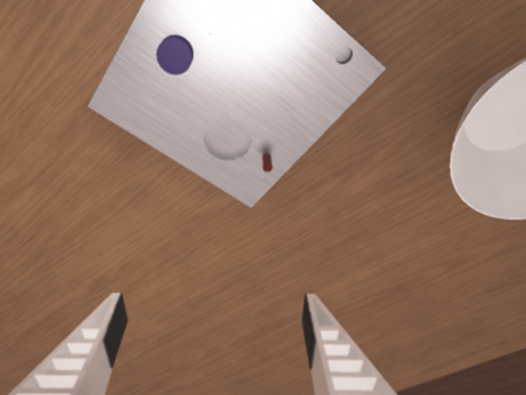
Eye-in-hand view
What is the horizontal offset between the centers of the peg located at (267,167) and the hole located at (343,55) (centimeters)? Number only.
11.3
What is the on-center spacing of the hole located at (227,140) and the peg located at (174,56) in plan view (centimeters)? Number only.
8.9
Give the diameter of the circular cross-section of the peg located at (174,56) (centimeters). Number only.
2.9
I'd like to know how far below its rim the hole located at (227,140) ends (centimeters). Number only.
0.5
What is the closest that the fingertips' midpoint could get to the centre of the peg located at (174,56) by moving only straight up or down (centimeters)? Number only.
5.5
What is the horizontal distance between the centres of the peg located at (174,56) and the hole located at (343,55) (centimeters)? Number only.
13.8
